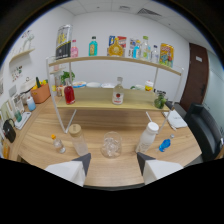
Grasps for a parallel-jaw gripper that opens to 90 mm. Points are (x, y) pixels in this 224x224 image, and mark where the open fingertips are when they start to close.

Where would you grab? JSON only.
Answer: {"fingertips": [[99, 143], [123, 146]]}

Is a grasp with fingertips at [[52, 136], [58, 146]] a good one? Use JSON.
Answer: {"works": true}

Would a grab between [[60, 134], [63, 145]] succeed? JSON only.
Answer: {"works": false, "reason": "slips"}

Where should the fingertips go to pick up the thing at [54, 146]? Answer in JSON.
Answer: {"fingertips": [[49, 142], [62, 140]]}

